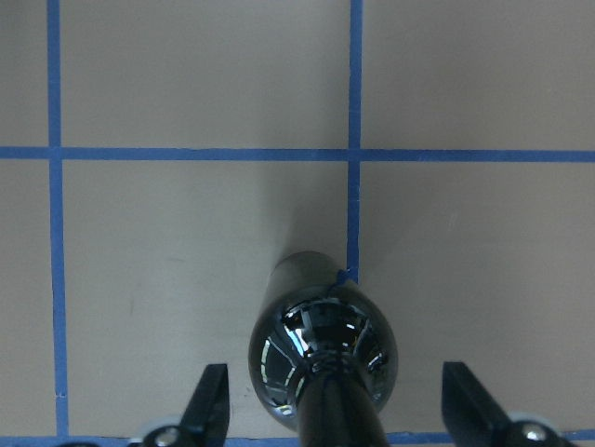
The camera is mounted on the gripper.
What's the depth to the point at (410, 409)?
Answer:
36.5 cm
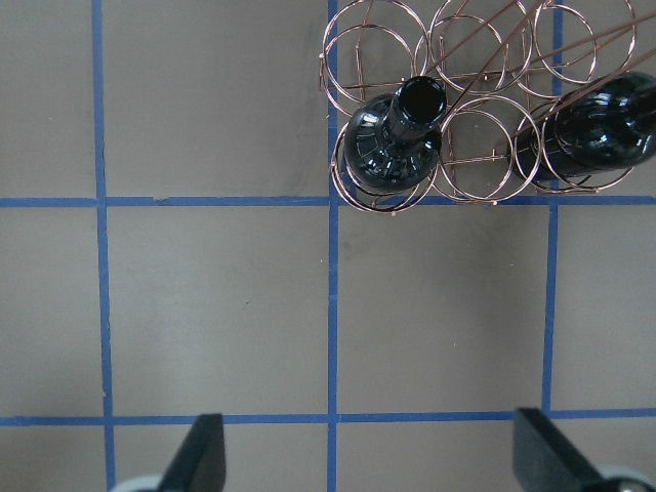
What's the depth to the point at (385, 384)?
Answer:
52.3 cm
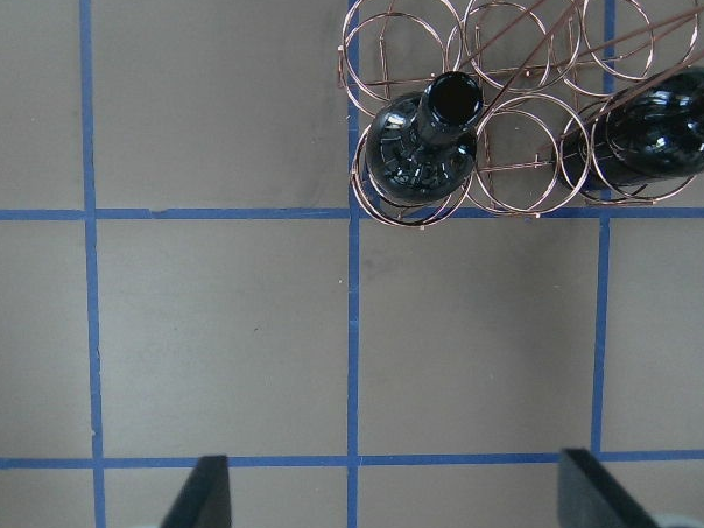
What's the depth to the point at (680, 49)?
Answer:
50.0 cm
